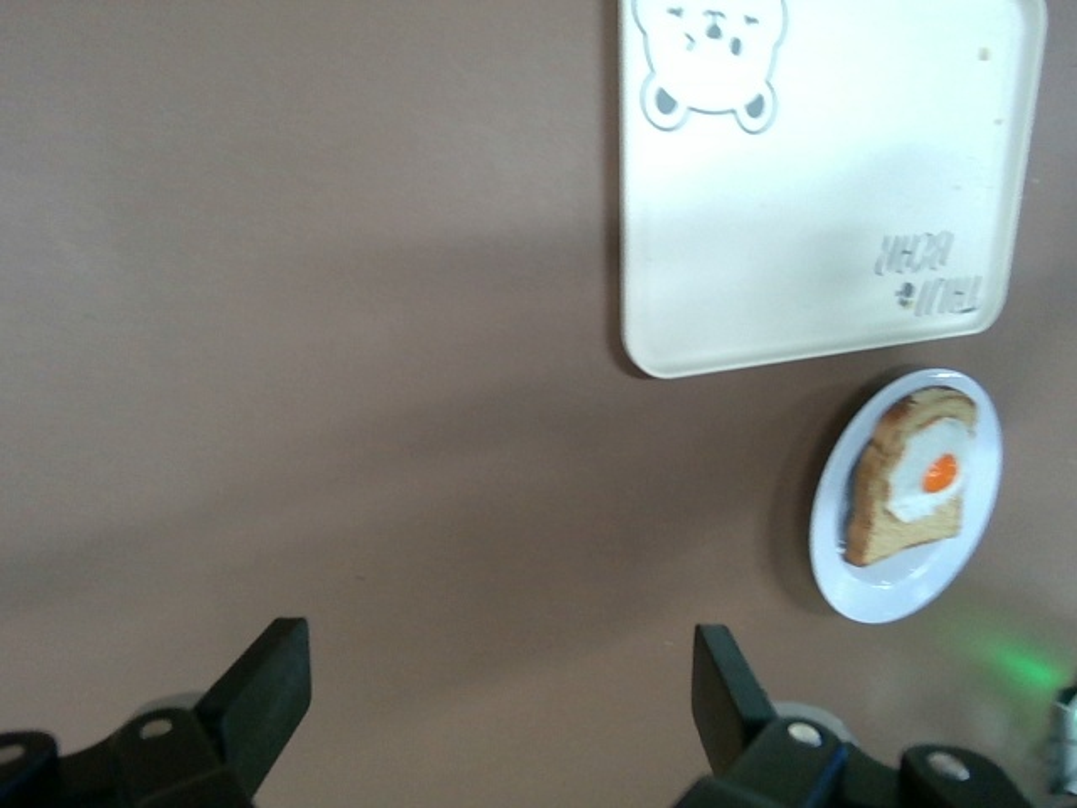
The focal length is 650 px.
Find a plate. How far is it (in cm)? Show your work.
Location: (884, 590)
Edge pixels: (850, 618), (961, 374)
Apparent span = sqrt((961 - 850)**2 + (618 - 374)**2) = 268 px
Physical span ~ 21.6 cm
Distance = focal length * physical span / apparent span = 650 * 21.6 / 268 = 52.4 cm
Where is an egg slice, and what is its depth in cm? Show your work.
Location: (929, 472)
Edge pixels: (906, 523), (955, 419)
Apparent span = sqrt((955 - 906)**2 + (523 - 419)**2) = 115 px
Physical span ~ 9.1 cm
Distance = focal length * physical span / apparent span = 650 * 9.1 / 115 = 51.4 cm
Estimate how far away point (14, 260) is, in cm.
28.8
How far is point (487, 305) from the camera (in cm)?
38.2
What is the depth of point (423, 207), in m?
0.355
